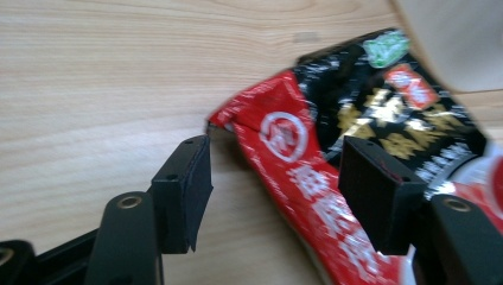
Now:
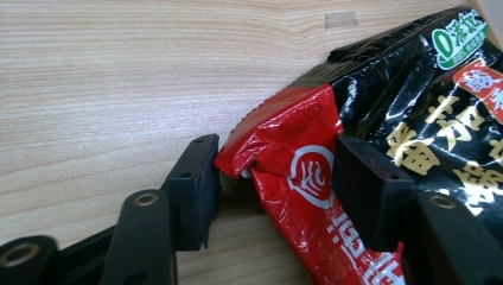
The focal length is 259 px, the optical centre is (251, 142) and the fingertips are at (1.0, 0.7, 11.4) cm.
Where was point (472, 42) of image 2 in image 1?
[399, 50]
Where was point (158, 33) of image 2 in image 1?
[168, 42]
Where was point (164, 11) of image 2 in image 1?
[174, 26]
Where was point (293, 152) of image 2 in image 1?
[265, 115]
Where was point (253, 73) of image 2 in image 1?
[238, 71]
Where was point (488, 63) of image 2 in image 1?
[411, 67]
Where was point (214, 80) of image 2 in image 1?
[208, 75]
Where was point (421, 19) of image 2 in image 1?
[362, 35]
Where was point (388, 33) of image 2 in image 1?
[339, 44]
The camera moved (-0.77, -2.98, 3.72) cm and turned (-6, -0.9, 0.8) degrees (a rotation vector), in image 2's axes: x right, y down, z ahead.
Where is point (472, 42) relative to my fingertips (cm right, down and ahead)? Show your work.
Match in image 1: (399, 50)
Lens distortion: small
Without the rotation = (399, 50) rotated by (6, 0.9, -0.8) degrees = (410, 15)
Disparity in x = 410 - 472 = -62 px
Pixels from centre = 410 - 251 = 159 px
Depth = (focal length · move right - pixels from centre · move ahead) / disparity = (259 · (-0.77) - 159 · 3.72) / (-62) = (-199.43 - 591.48) / (-62) = -790.91 / (-62) = 12.8 cm
Right of the camera ≈ 11.1 cm
Down from the camera ≈ -5.0 cm
From the fingertips = (right, down, depth) - fingertips = (11.1, -5.0, 12.8) - (1.0, 0.7, 11.4) = (10.1, -5.7, 1.4) cm
Would closing now pinch that exact spot? no
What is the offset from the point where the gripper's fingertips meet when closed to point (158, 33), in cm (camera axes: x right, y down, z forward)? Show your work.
Match in image 1: (168, 42)
Lens distortion: small
Without the rotation = (168, 42) rotated by (6, 0.9, -0.8) degrees = (167, 11)
Disparity in y = 11 - 33 = -22 px
Pixels from centre = 11 - 142 = -131 px
Depth = (focal length · move down - pixels from centre · move ahead) / disparity = (259 · (-2.98) - (-131) · 3.72) / (-22) = (-771.82 - (-487.32)) / (-22) = -284.5 / (-22) = 12.9 cm
Right of the camera = (x - centre x) · depth / focal length = (158 - 251) · 12.9 / 259 = -4.6 cm
Down from the camera = (y - centre y) · depth / focal length = (33 - 142) · 12.9 / 259 = -5.4 cm
From the fingertips = (right, down, depth) - fingertips = (-4.6, -5.4, 12.9) - (1.0, 0.7, 11.4) = (-5.6, -6.1, 1.5) cm
Would closing now pinch that exact spot? no
